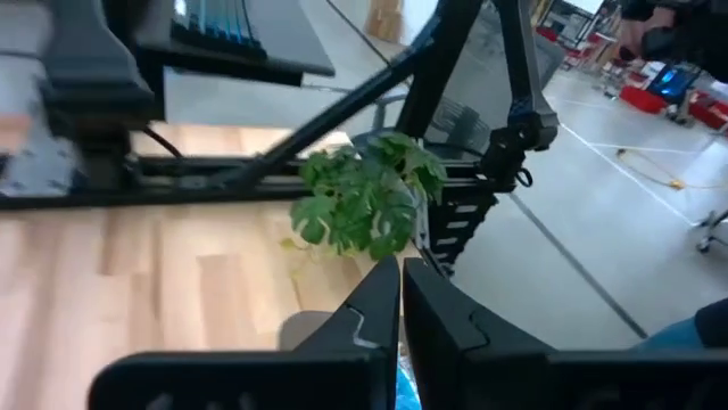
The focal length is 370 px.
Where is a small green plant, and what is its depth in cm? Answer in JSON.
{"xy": [364, 205], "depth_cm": 40.6}
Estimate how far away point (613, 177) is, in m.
3.151
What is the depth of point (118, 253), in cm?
36.7
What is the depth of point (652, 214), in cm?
283.7
